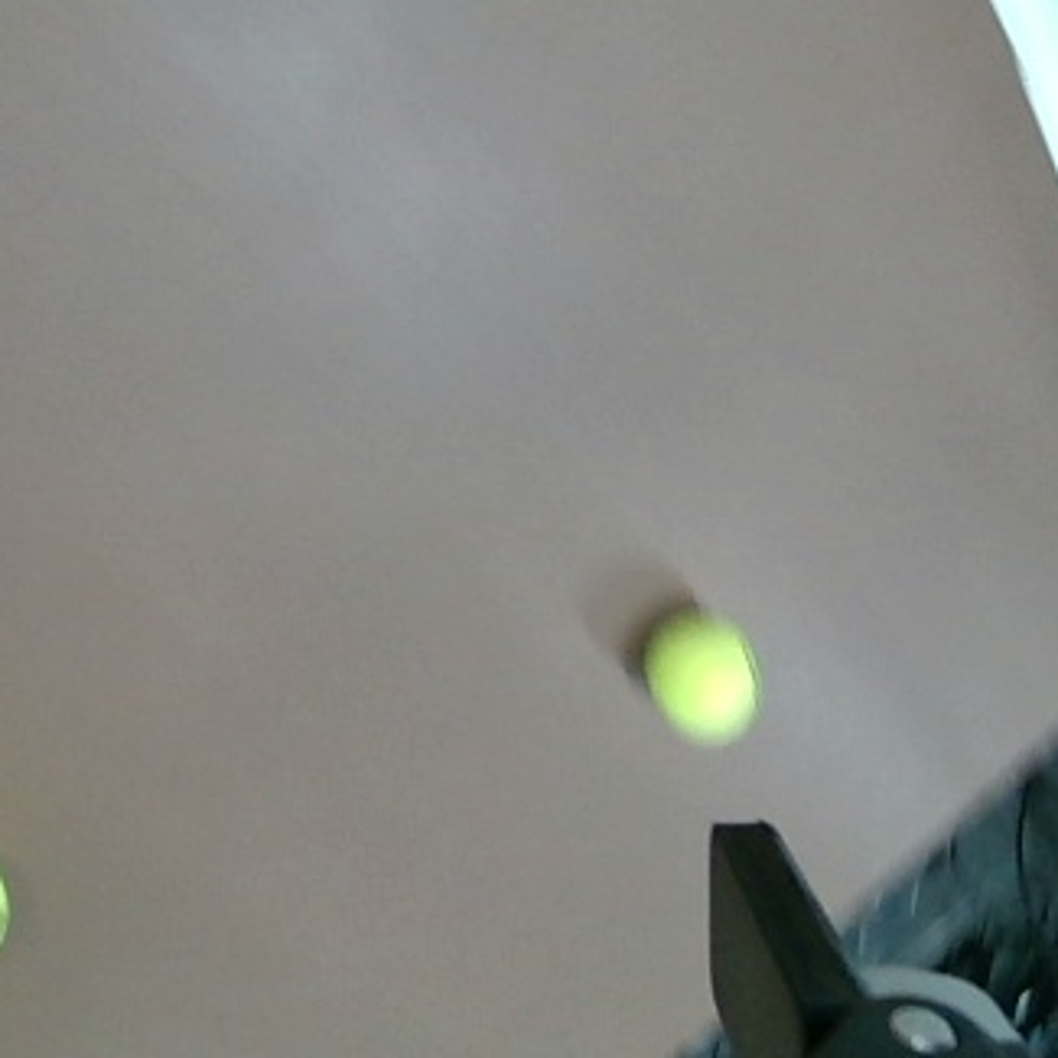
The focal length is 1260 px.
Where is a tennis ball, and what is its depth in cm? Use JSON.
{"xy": [695, 659], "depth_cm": 75.5}
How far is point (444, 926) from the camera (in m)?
0.834
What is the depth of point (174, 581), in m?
0.661
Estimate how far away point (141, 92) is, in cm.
55.8
